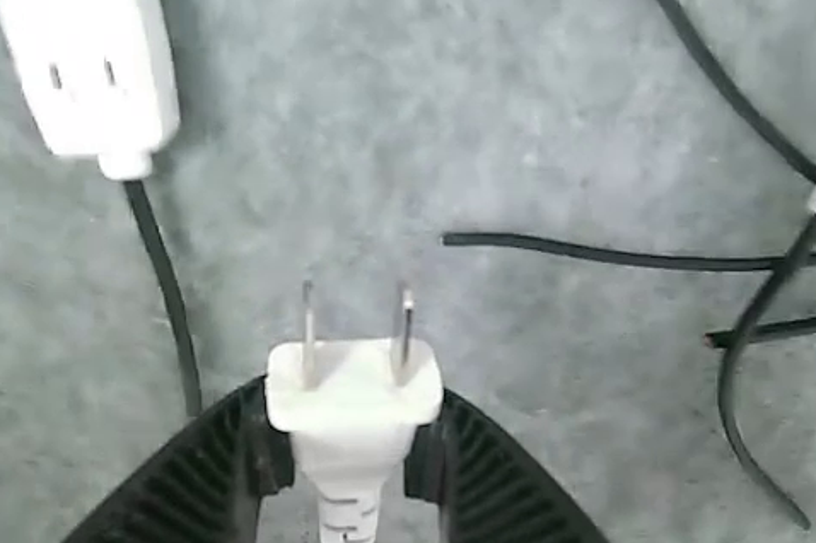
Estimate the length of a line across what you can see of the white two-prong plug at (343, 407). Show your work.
Real span: about 2.5 cm
Endpoints: (268, 370), (410, 441)
Span in the image = sqrt((410 - 268)^2 + (441 - 370)^2) = 159 px
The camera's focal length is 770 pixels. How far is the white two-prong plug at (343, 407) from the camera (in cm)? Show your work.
Distance from the camera = focal length * real span / span in the image = 770 * 2.5 / 159 = 12.1 cm
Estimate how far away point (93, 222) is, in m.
0.203
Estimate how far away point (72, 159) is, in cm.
19.5
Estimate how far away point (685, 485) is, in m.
0.244
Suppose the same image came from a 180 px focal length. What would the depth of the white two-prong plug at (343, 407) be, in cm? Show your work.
Distance from the camera = focal length * real span / span in the image = 180 * 2.5 / 159 = 2.8 cm
